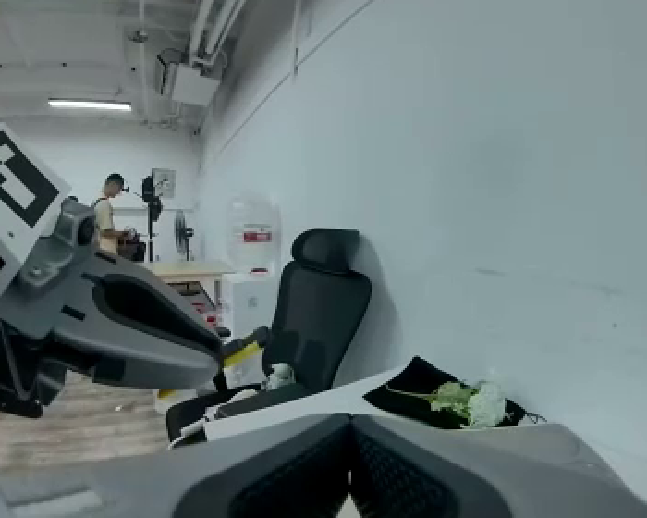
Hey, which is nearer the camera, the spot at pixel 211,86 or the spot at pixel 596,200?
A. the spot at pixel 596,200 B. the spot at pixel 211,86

A

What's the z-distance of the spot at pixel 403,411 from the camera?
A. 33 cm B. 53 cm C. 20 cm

B

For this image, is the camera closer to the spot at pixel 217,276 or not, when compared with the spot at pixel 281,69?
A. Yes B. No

B

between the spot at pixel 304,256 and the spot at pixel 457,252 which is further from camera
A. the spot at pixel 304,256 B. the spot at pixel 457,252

A

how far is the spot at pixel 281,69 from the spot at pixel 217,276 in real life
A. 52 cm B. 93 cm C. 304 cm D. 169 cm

D

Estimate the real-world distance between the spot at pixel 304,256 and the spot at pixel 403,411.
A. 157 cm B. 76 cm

B

